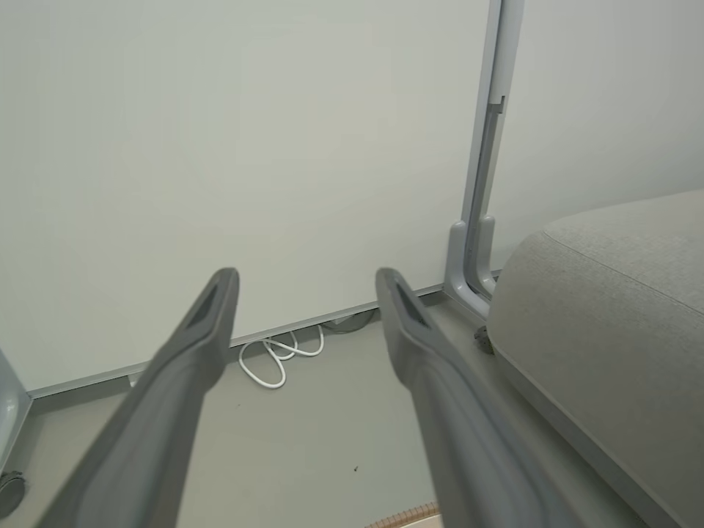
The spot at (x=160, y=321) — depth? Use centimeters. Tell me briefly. The spot at (x=160, y=321) is at a depth of 65.3 centimeters.
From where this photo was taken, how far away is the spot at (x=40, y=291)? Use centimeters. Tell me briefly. Measured from the camera, the spot at (x=40, y=291) is 54.0 centimeters away.
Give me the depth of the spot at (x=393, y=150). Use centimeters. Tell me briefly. The estimated depth of the spot at (x=393, y=150) from the camera is 69.1 centimeters.
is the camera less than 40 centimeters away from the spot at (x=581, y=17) no
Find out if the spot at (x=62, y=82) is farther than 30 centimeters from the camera yes
